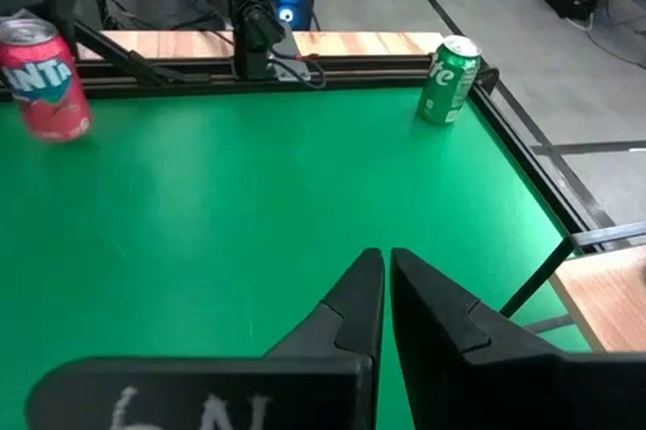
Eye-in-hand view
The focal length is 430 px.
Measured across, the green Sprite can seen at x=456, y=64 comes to 62 millimeters.
